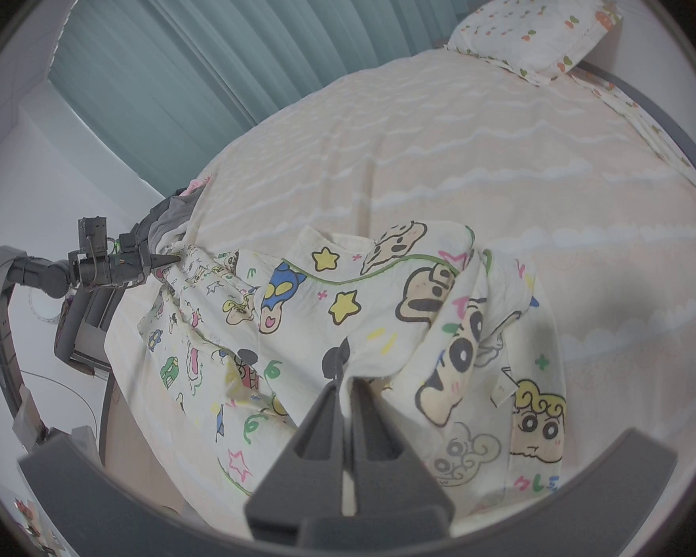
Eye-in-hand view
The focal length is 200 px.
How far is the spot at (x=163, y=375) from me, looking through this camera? roughly 19.8 centimeters
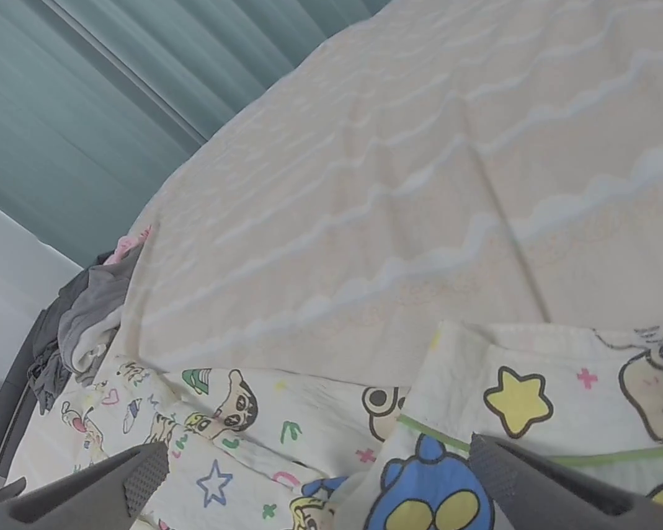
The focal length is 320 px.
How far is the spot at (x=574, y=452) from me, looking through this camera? roughly 7.0 centimeters
